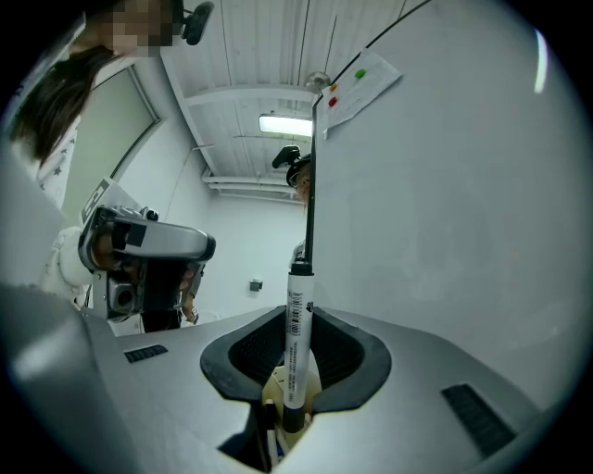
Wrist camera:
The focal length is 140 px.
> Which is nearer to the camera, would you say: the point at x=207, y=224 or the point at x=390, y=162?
point at x=390, y=162
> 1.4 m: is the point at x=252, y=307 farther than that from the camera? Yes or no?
yes
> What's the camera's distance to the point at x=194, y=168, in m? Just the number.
1.72
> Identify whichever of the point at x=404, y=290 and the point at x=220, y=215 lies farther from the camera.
point at x=220, y=215
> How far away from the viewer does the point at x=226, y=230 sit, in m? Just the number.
2.21
